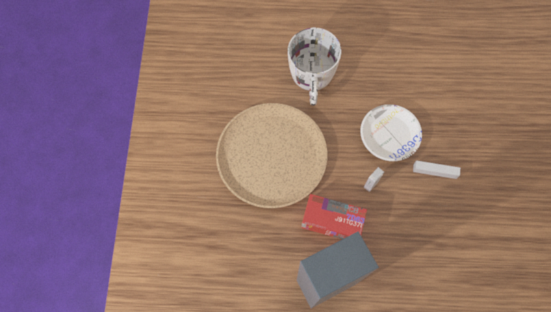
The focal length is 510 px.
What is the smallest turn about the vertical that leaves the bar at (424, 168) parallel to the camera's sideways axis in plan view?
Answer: 10°
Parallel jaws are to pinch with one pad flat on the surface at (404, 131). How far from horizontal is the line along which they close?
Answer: 90°
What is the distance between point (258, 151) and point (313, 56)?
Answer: 0.18 m
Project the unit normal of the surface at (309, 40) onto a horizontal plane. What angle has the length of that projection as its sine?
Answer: 85°
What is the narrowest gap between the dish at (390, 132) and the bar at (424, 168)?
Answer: 0.01 m
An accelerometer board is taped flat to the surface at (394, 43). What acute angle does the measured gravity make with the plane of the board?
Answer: 90°
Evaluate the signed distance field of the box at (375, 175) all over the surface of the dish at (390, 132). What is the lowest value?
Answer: 0.03 m
